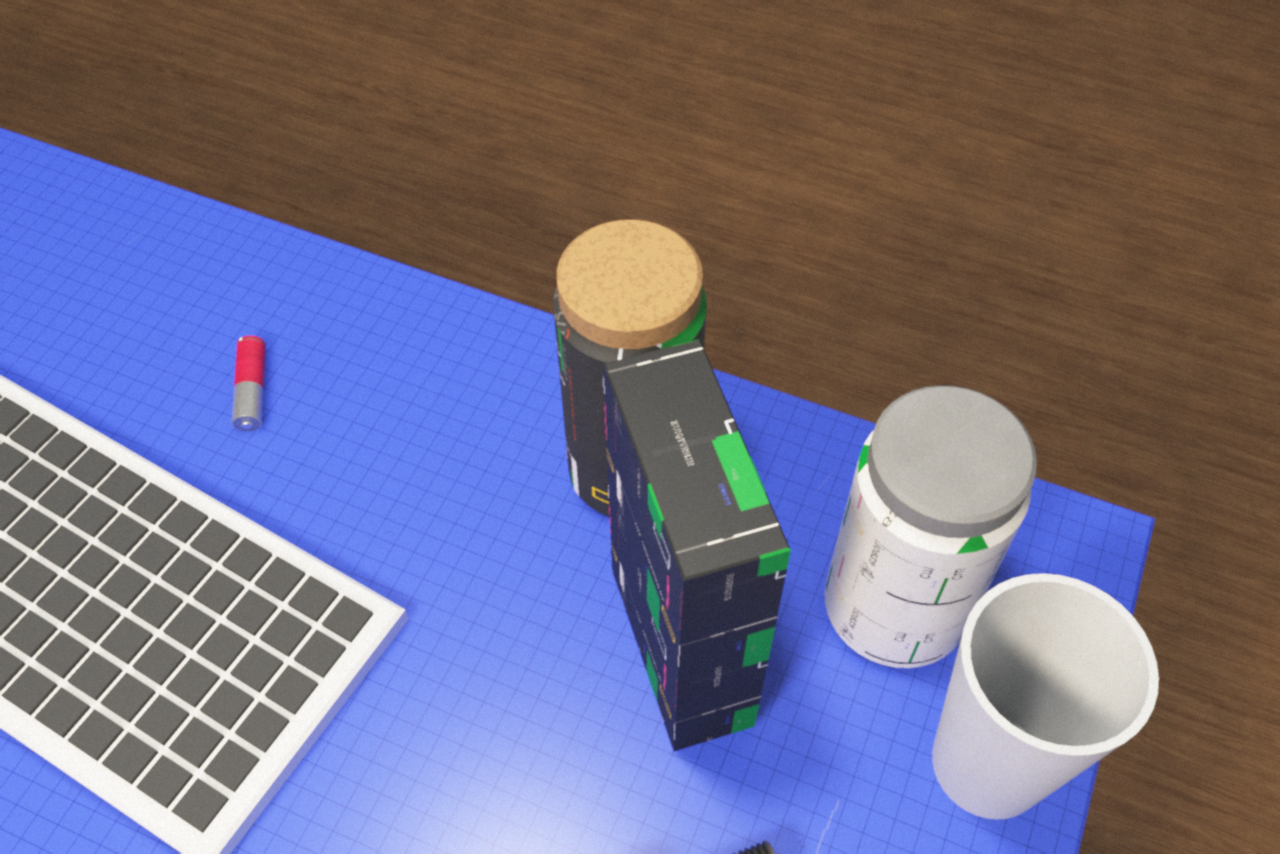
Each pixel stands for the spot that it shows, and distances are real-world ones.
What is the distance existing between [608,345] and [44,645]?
0.930 ft

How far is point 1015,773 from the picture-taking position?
455 mm

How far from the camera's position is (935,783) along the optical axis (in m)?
0.526

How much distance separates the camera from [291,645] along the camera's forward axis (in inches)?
21.36

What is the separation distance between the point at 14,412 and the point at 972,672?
0.462m

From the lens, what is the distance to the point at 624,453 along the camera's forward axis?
1.481ft

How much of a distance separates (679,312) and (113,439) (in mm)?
314

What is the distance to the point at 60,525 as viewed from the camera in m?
0.576

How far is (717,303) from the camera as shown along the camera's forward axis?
1.536 meters

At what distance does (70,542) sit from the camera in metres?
0.571

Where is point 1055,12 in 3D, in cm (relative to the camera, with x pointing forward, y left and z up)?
(183.6, -60.5, 60.4)

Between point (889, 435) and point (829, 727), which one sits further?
point (829, 727)

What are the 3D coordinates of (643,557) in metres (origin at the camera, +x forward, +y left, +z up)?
(0.472, -0.001, -0.049)

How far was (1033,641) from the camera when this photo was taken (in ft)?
1.609

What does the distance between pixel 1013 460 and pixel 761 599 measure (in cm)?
10.9

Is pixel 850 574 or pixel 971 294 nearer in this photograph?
pixel 850 574

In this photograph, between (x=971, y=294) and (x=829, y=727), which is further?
(x=971, y=294)
